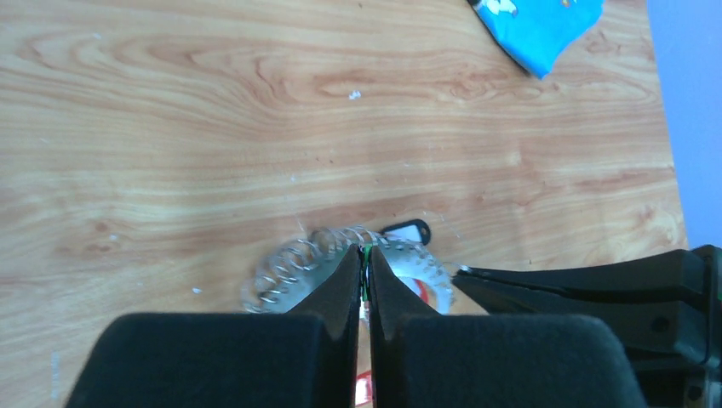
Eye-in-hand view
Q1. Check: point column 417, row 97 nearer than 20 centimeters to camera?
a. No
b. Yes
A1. a

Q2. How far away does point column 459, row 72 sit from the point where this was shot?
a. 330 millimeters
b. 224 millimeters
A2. a

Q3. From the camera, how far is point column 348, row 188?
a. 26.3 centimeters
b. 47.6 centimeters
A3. a

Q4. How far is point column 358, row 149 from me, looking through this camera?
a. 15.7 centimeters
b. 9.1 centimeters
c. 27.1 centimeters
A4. c

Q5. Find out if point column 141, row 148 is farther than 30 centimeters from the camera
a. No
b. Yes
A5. a

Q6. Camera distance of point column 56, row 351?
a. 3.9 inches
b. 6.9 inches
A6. b

